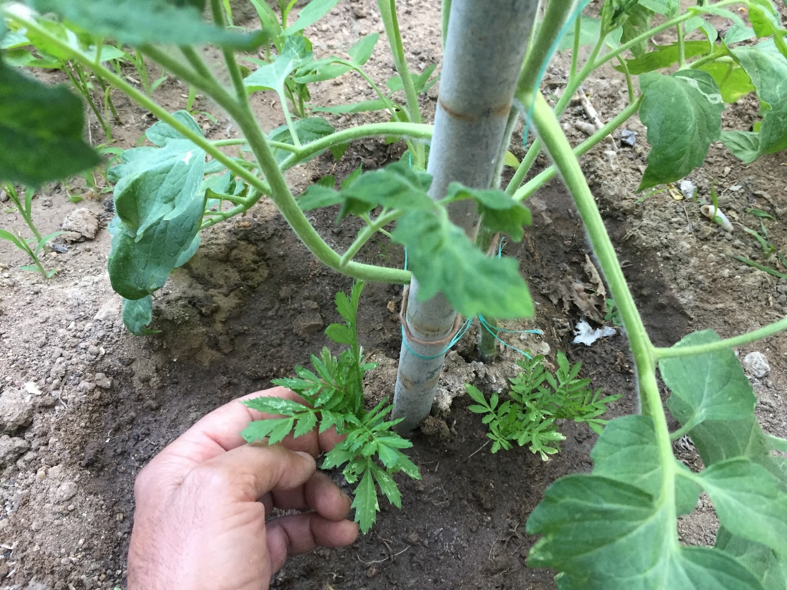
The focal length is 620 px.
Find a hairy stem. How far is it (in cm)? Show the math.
Pixel: (615, 285)
Edge pixels: (539, 93), (674, 540)
Size in the image = √((674 − 539)² + (540 − 93)²) = 467 px
Physical size ≈ 28.0 cm
Depth = focal length × physical size ÷ size in the image = 620 × 28.0 ÷ 467 = 37.2 cm
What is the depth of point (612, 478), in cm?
34.6
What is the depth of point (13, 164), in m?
0.270
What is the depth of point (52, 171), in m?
0.272
